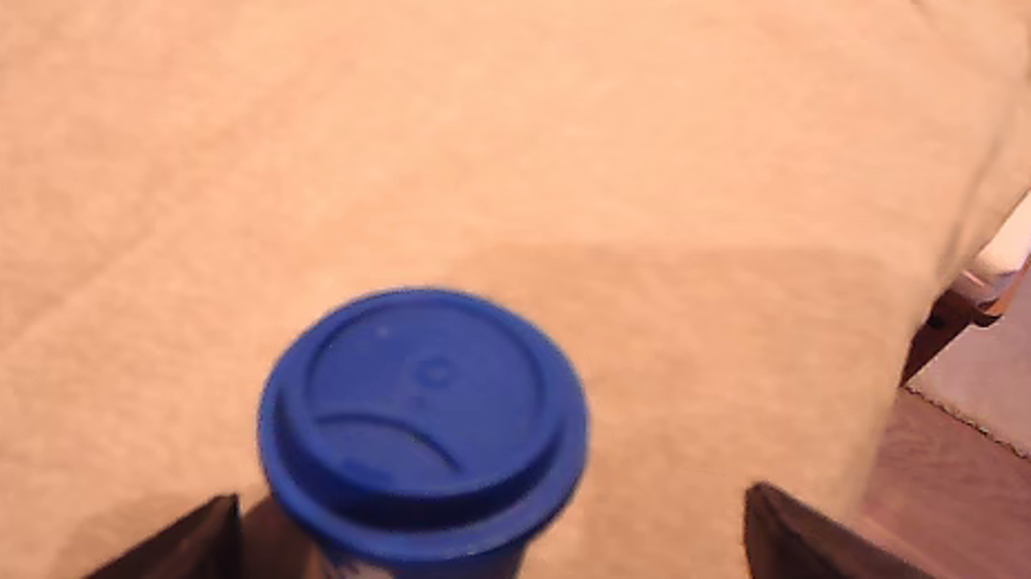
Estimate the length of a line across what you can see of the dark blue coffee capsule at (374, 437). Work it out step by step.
Actual size ≈ 3.3 cm
Edge pixels: (269, 373), (536, 535)
Apparent size = √((536 - 269)² + (535 - 373)²) = 312 px
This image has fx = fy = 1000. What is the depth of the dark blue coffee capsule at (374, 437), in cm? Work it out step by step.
Depth = focal length · actual size / apparent size = 1000 · 3.3 / 312 = 10.6 cm
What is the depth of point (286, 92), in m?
0.184
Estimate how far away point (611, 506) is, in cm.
14.8
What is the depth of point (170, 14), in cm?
19.1
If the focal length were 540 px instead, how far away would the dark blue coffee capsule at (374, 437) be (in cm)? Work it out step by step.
Depth = focal length · actual size / apparent size = 540 · 3.3 / 312 = 5.7 cm
